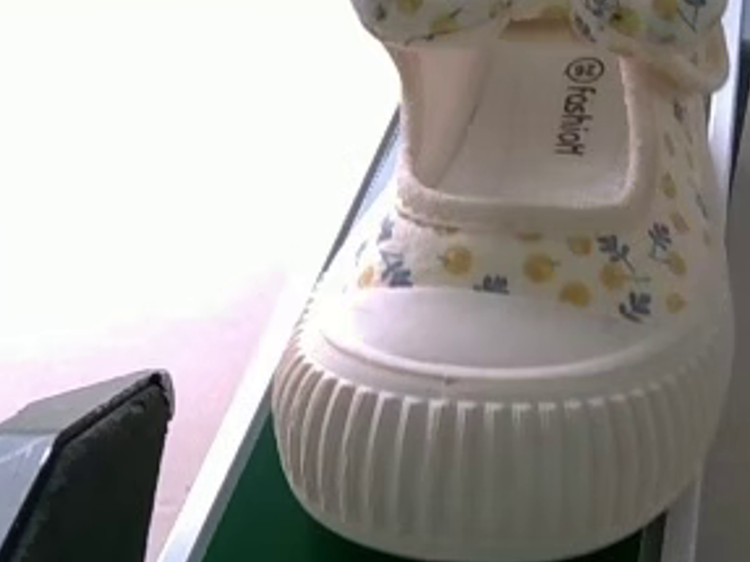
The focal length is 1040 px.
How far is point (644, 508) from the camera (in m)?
0.144
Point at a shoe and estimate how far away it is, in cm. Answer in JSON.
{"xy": [505, 369], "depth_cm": 14.0}
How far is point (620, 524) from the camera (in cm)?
14.2
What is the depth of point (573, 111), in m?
0.166
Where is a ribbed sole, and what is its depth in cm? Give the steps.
Pixel: (411, 471)
Edges: (277, 443), (709, 446)
Size in pixels = √((709 - 277)² + (446 - 443)²) = 432 px
Real size ≈ 6.3 cm
Depth = focal length × real size / size in pixels = 1040 × 6.3 / 432 = 15.2 cm
